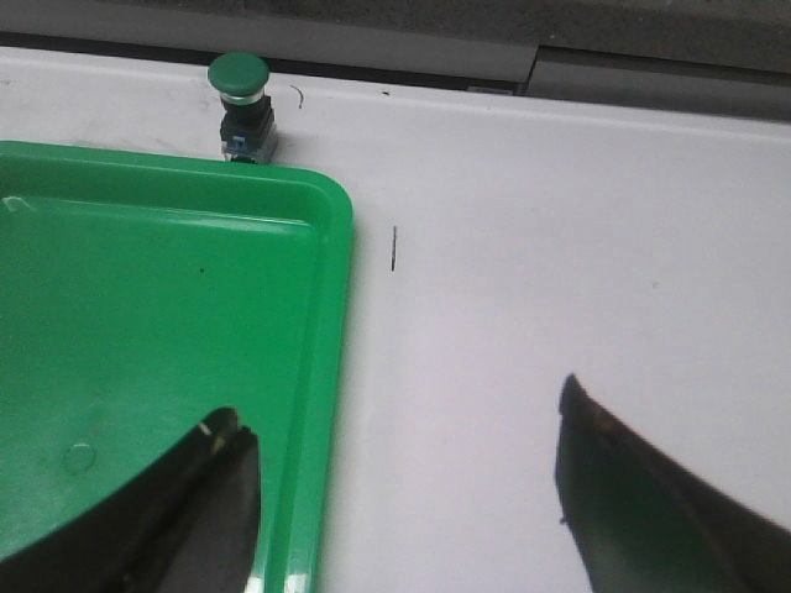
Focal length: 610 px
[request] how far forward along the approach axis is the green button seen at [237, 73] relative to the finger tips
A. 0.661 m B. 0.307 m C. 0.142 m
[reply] B
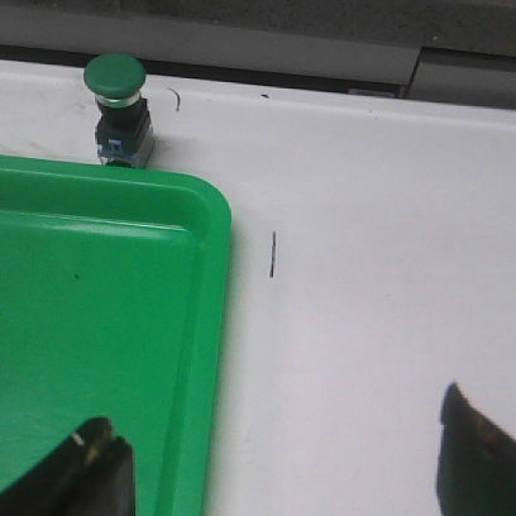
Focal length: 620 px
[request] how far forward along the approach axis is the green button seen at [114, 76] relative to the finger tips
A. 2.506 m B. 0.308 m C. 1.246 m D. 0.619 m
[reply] B
